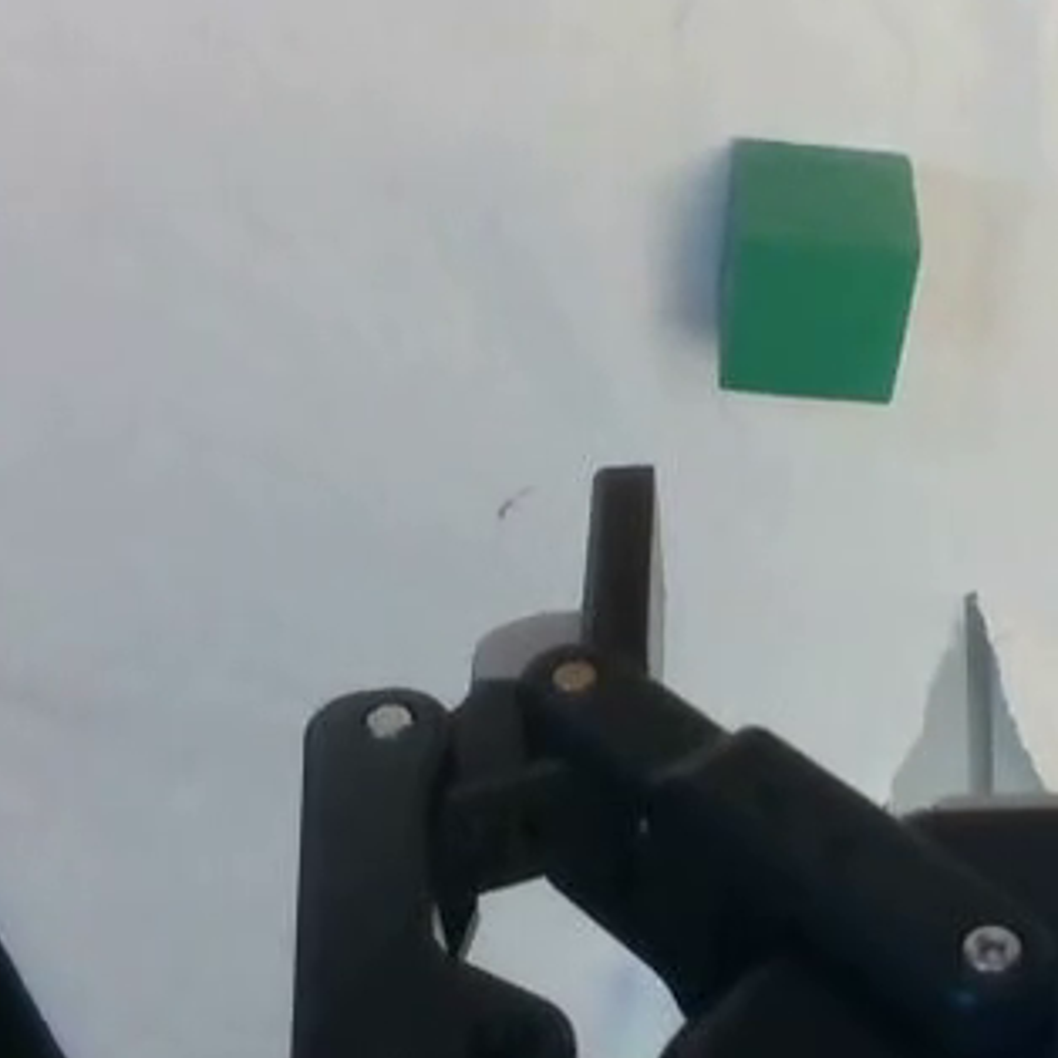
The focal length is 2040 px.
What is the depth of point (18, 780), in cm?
73.9
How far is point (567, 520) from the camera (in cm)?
66.0
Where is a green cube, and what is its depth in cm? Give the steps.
Location: (823, 220)
Endpoints: (808, 397), (830, 148)
Apparent size = sqrt((830 - 808)^2 + (397 - 148)^2) = 250 px
Actual size: about 6.7 cm
Distance = focal length * actual size / apparent size = 2040 * 6.7 / 250 = 54.7 cm
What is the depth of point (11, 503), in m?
0.652
